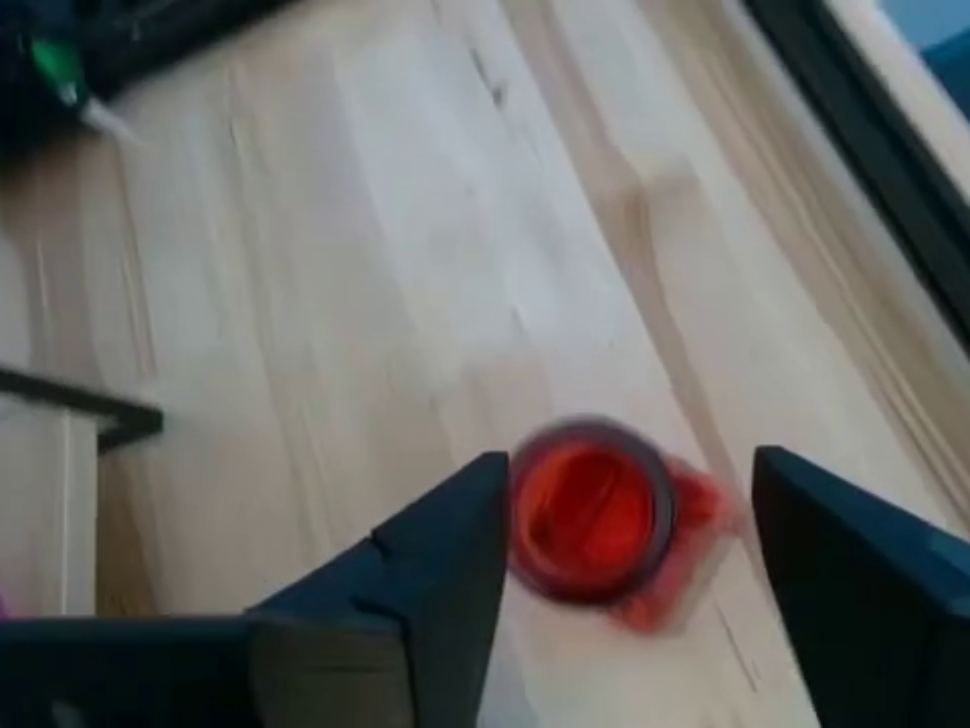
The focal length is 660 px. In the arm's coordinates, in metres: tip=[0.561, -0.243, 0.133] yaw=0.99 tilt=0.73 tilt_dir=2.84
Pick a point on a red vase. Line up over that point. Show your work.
Red vase: pixel (591, 512)
Where the gripper would land: (649, 494)
Gap right in the image ≈ -0.013 m
Gap up in the image ≈ -0.002 m
Image right, in the arm's axes = (cos(yaw), sin(yaw)) = (cos(0.99), sin(0.99)) = (0.549, 0.836)
Image up, in the arm's axes = (-sin(yaw), cos(yaw)) = (-0.836, 0.549)
Move = gap right × image right + gap up × image up = -0.013 × (0.549, 0.836) + (-0.002) × (-0.836, 0.549) = (-0.005, -0.012) m
New position = tip + move = (0.561, -0.243) + (-0.005, -0.012) = (0.556, -0.255) m
Distance to move = √((-0.005)² + (-0.012)²) = 0.013 m
Lined up before the move (within 0.02 m)? 0.013 < 0.02, so yes
